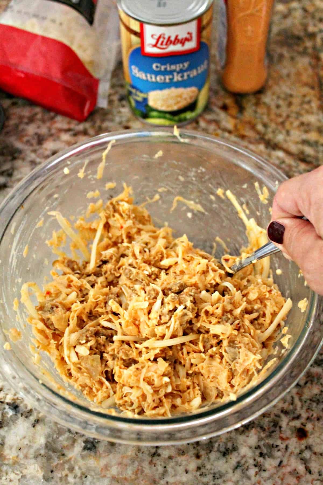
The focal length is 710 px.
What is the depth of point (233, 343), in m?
0.461
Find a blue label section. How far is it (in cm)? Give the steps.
Position in the image: (166, 72)
Endpoints: (128, 86), (209, 62)
Size in pixels = sqrt((209 - 128)^2 + (86 - 62)^2) = 84 px
True size ≈ 6.8 cm
Depth = focal length * true size / size in pixels = 710 * 6.8 / 84 = 57.5 cm
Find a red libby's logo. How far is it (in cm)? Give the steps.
Position in the image: (170, 38)
Endpoints: (141, 42), (199, 35)
Size in pixels = sqrt((199 - 141)^2 + (42 - 35)^2) = 58 px
True size ≈ 4.5 cm
Depth = focal length * true size / size in pixels = 710 * 4.5 / 58 = 55.1 cm
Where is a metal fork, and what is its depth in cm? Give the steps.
Position in the image: (256, 256)
Endpoints: (231, 270), (276, 246)
Size in pixels = sqrt((276 - 231)^2 + (270 - 246)^2) = 51 px
True size ≈ 3.5 cm
Depth = focal length * true size / size in pixels = 710 * 3.5 / 51 = 48.7 cm
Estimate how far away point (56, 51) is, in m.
0.604
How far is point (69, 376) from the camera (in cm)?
47.0
